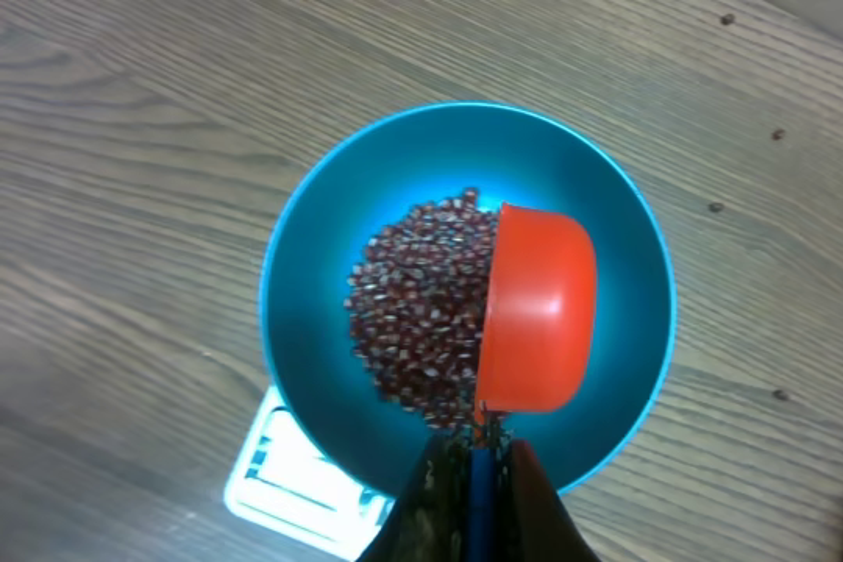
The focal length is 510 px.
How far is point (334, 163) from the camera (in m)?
0.206
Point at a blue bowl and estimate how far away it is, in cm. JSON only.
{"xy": [445, 147], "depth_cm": 23.7}
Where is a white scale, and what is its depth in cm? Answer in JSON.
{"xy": [292, 492], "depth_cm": 26.5}
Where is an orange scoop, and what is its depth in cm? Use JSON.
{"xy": [542, 278], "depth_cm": 13.3}
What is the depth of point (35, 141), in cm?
29.0
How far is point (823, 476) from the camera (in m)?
0.314
